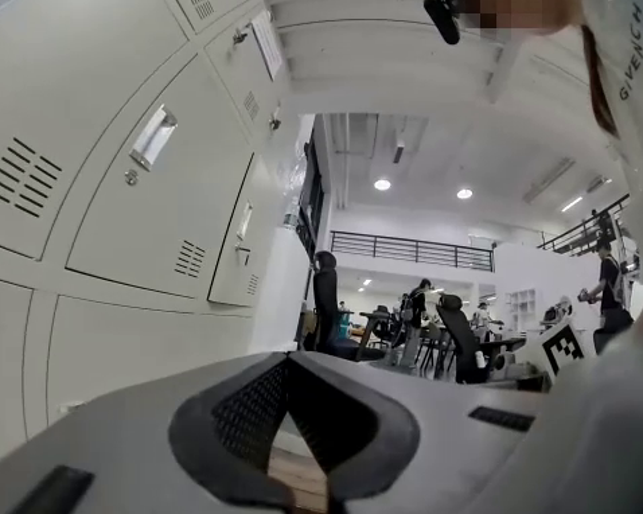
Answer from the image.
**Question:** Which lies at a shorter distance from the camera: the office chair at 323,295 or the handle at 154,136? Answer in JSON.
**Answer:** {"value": "handle"}

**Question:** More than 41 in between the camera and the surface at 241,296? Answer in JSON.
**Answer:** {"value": false}

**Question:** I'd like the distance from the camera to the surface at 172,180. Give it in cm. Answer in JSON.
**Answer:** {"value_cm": 26.5}

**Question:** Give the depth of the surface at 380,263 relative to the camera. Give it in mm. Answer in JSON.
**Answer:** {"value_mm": 6829}

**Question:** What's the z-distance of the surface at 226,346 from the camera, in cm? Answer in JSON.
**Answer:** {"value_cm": 49.8}

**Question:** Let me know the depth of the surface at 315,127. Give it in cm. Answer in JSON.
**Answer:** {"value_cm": 425.7}

